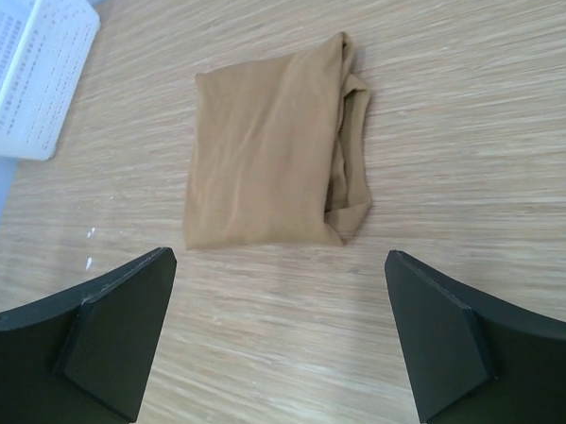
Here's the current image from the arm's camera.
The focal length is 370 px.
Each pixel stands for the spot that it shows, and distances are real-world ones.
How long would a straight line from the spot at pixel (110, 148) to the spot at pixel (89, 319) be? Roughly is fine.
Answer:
49 cm
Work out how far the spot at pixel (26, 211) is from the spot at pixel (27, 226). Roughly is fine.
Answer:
3 cm
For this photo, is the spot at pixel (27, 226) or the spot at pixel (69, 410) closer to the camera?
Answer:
the spot at pixel (69, 410)
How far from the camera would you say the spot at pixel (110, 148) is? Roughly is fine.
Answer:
52 cm
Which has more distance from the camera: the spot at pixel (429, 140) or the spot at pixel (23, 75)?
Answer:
the spot at pixel (23, 75)
